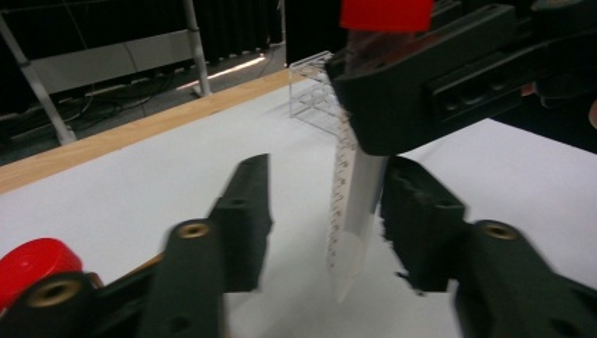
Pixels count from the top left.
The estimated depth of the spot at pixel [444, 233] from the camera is 7 cm.
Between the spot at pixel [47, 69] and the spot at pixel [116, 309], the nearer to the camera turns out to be the spot at pixel [116, 309].
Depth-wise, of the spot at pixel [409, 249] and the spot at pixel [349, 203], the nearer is the spot at pixel [409, 249].
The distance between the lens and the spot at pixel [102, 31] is 164 cm.
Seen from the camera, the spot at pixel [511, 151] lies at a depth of 37 cm.
